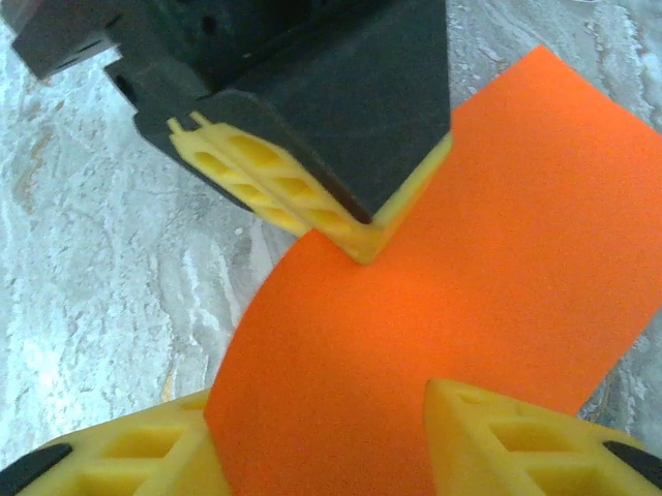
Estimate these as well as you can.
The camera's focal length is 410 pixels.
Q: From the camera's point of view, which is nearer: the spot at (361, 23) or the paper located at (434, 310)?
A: That's the spot at (361, 23).
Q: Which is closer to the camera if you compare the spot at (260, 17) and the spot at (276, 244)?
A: That's the spot at (260, 17).
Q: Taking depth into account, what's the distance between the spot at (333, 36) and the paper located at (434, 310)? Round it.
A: It's about 9 cm.
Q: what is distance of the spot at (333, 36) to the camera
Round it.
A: Approximately 7 cm.
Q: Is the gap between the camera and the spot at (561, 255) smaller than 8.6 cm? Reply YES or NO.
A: NO
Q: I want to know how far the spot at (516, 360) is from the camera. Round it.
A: Roughly 12 cm.
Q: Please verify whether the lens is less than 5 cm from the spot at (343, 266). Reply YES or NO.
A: NO
